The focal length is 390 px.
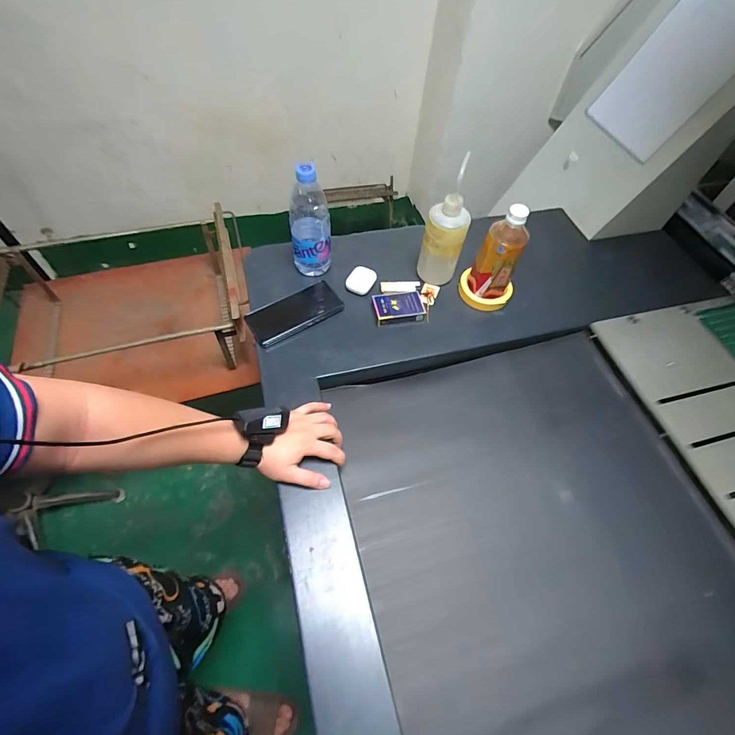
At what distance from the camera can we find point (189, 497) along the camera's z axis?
4.379ft

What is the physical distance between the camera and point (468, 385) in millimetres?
689

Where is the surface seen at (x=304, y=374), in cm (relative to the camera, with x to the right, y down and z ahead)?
(-10.4, 1.3, 64.7)

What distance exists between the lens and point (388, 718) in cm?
42.3

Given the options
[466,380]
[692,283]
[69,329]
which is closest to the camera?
[466,380]

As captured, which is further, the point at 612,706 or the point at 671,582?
the point at 671,582

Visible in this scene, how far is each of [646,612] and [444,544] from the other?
264 millimetres

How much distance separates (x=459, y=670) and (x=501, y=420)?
35.2 centimetres

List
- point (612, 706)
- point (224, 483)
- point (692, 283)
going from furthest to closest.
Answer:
point (224, 483) → point (692, 283) → point (612, 706)

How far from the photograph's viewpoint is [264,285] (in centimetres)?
73.5

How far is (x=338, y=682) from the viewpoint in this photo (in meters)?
0.435

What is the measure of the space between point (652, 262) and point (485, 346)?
0.443 meters

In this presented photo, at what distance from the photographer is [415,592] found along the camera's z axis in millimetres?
515

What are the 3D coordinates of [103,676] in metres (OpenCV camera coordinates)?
(-0.201, 0.235, 0.294)

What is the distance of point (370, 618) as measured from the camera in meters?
0.473

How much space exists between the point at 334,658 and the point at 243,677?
877 millimetres

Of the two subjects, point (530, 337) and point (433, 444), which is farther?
point (530, 337)

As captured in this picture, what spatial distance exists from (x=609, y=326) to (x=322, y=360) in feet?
1.736

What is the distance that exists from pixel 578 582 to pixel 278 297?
643mm

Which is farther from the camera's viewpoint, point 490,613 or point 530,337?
point 530,337

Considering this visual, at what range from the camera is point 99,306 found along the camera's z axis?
3.738ft

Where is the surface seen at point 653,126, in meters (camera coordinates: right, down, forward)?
(0.572, -0.481, 0.791)

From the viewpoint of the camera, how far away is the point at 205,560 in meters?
1.247
